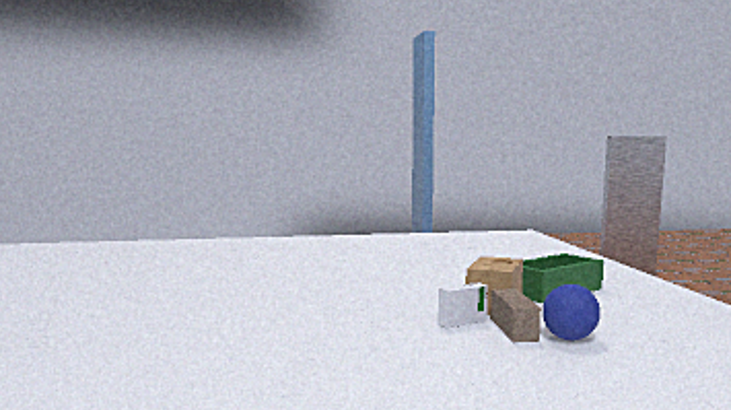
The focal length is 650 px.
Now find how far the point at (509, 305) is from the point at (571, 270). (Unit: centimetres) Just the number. 20.5
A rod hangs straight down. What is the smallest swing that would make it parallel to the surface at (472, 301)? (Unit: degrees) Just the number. 0
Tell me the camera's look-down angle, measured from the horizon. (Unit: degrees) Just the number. 6
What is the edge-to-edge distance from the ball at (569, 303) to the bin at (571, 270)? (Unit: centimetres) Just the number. 11.3
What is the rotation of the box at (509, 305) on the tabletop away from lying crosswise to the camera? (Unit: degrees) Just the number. 85
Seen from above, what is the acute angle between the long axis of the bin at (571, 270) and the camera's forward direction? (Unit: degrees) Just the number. 55
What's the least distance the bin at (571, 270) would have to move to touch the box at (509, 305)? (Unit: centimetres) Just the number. 8.3
